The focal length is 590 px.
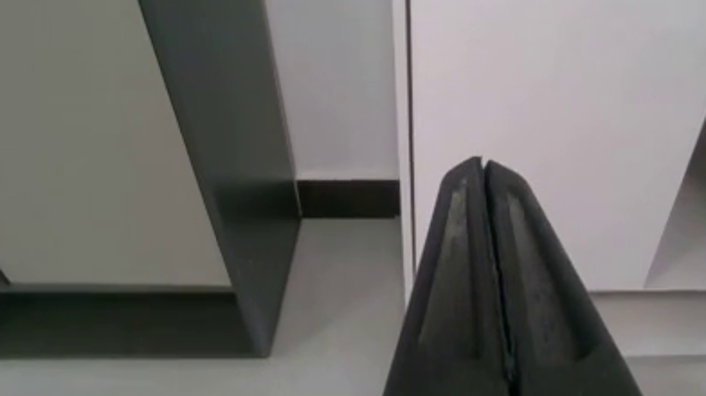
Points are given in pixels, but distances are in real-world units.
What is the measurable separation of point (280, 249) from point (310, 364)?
0.511 feet

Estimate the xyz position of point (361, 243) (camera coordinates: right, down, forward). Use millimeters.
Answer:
(15, 67, 848)

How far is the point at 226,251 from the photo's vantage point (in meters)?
0.613

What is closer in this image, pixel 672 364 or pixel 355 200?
pixel 672 364

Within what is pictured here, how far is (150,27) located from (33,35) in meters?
0.089

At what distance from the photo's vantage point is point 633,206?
50.8 cm

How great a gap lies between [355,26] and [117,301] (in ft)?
1.499

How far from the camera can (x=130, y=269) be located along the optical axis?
0.641m

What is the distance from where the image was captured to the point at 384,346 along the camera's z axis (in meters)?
0.725

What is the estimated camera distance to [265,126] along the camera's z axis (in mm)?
722

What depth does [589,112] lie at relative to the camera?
45.4 cm

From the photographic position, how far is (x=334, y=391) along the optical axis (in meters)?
0.691

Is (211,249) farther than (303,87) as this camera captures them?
No

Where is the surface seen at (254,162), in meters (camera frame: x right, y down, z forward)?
(-0.108, -0.039, 0.686)

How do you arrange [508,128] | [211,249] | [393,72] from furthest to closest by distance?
[393,72]
[211,249]
[508,128]

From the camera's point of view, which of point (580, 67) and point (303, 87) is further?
point (303, 87)

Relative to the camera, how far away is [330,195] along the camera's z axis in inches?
34.85

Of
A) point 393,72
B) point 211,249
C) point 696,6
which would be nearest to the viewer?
point 696,6

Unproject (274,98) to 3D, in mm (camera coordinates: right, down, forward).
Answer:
(-95, -126, 762)

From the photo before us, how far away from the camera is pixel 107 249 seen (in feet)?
2.045

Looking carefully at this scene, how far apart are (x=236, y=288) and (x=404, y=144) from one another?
0.868 feet

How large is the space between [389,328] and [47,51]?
18.67 inches

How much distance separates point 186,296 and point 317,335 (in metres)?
0.171
